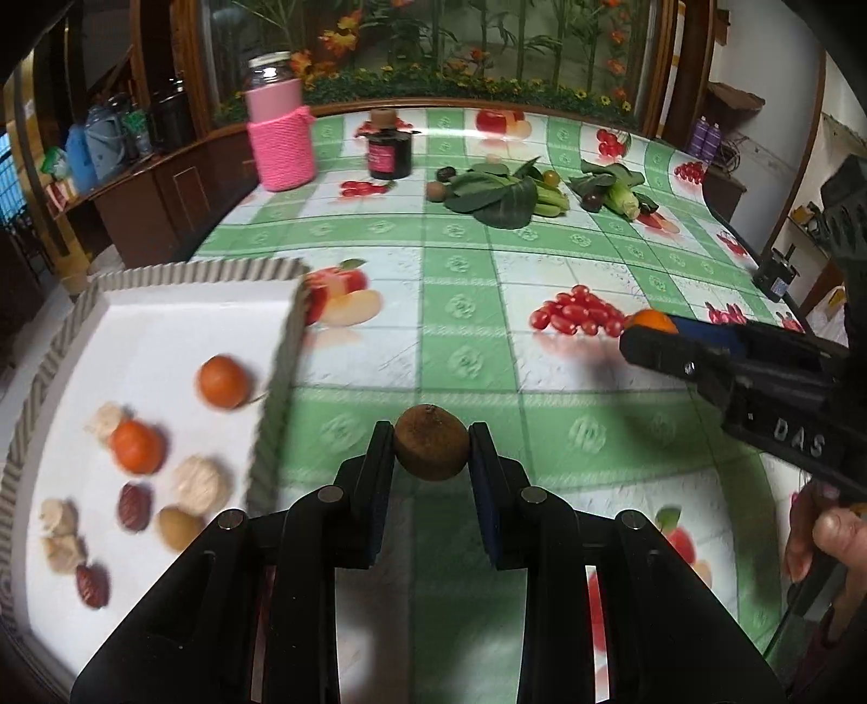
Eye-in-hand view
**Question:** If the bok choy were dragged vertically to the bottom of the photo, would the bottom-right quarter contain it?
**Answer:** Yes

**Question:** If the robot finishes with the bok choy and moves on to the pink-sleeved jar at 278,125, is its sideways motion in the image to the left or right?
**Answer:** Left

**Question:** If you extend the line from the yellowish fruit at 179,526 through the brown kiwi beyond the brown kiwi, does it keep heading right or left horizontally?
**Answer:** Right

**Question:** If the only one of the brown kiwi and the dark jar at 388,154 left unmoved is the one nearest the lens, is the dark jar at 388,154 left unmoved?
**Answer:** No

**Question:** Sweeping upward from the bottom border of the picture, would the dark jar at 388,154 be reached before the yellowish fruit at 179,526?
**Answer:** No

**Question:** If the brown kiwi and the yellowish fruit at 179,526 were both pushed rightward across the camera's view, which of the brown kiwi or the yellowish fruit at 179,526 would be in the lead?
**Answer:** The brown kiwi

